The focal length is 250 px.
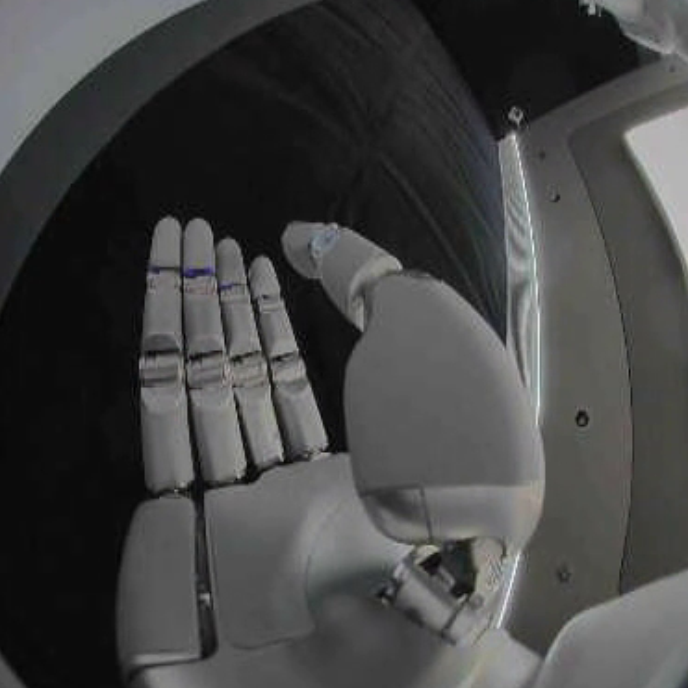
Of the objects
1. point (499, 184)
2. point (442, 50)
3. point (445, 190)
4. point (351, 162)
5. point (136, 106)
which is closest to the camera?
point (136, 106)

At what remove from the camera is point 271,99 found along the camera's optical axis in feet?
1.873

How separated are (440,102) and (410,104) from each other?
1.633 feet

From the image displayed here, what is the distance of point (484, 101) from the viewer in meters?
2.000

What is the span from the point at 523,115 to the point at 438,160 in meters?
1.982

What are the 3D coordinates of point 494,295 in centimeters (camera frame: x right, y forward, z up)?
(104.2, 153.6, 24.5)

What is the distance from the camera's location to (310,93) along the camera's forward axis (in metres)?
0.678

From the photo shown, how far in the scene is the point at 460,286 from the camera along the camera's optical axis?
1.183 metres

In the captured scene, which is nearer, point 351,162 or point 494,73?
point 351,162

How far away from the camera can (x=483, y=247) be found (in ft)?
4.837

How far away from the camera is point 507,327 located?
5.474 feet

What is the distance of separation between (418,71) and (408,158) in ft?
2.517

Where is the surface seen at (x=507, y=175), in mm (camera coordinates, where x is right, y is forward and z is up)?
(1768, 2077, 1382)

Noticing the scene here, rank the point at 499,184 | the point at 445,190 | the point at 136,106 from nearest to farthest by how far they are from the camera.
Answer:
the point at 136,106
the point at 445,190
the point at 499,184

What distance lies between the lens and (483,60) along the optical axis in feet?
5.338

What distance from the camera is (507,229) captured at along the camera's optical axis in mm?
1946

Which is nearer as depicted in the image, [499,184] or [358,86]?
[358,86]

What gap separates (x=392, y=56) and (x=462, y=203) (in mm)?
824

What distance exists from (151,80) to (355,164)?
0.751 metres

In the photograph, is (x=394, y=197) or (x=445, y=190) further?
(x=445, y=190)

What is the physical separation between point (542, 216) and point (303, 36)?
6.944 ft

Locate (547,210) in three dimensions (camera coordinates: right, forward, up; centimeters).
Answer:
(176.5, 159.1, 85.4)

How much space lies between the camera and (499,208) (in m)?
1.890
